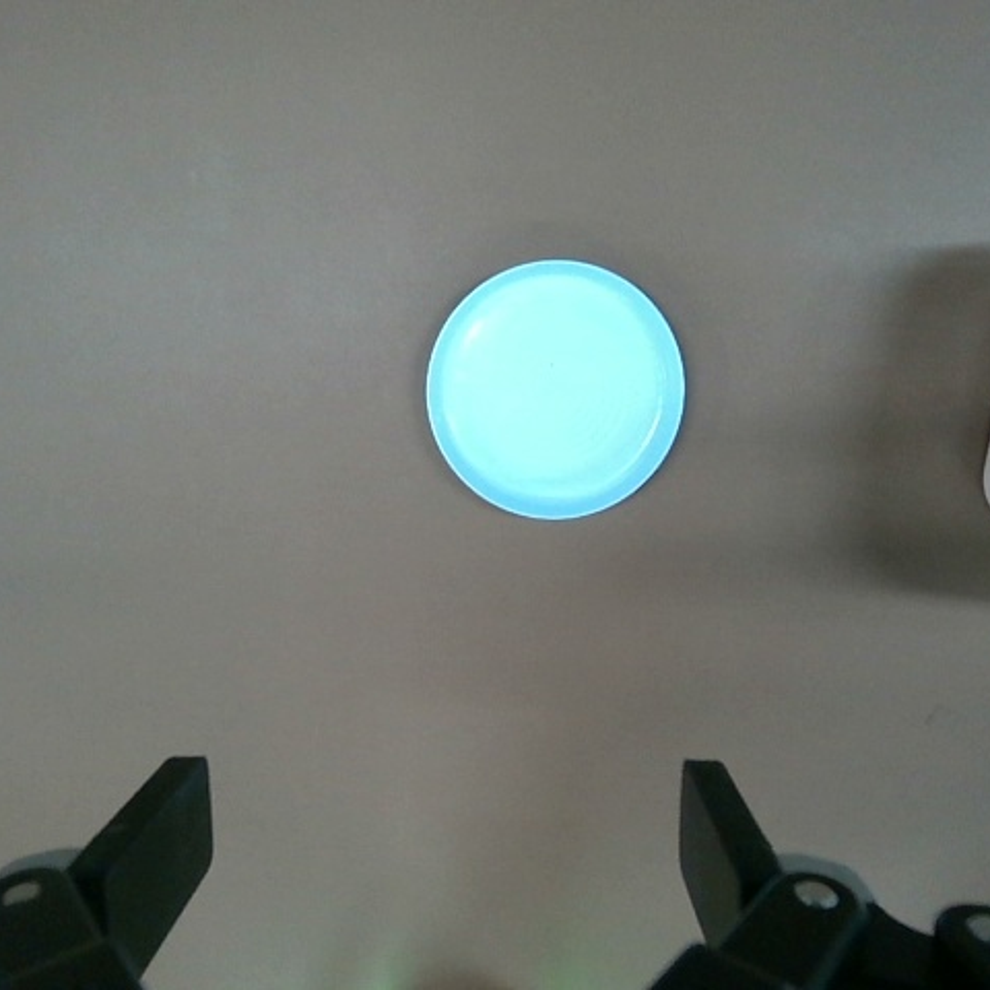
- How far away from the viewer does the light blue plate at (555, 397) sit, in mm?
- 591mm.
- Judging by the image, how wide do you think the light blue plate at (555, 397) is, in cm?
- 18.5cm.
